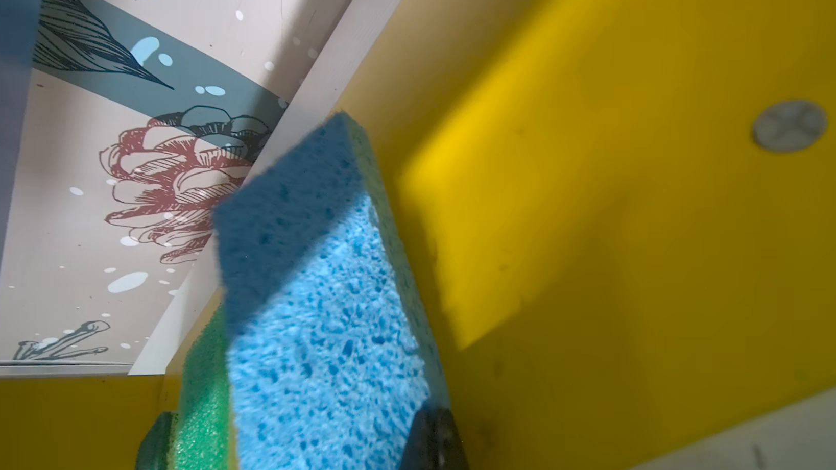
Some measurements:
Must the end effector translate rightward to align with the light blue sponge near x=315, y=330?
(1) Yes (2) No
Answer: 2
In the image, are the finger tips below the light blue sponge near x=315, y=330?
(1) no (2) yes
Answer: 2
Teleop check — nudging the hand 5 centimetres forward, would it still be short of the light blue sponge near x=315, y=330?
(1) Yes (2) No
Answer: 2
